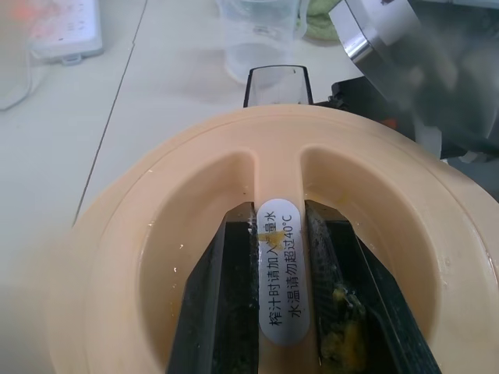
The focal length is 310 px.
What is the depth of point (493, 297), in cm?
7.7
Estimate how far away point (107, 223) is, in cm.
9.9
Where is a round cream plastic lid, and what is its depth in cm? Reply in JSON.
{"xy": [423, 217], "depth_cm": 9.3}
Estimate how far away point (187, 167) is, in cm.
10.9
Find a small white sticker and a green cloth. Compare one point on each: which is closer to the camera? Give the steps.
Small white sticker: at (284, 315), depth ≈ 7.4 cm
Green cloth: at (320, 29), depth ≈ 41.4 cm
Comparison: 7.4 < 41.4
Answer: small white sticker
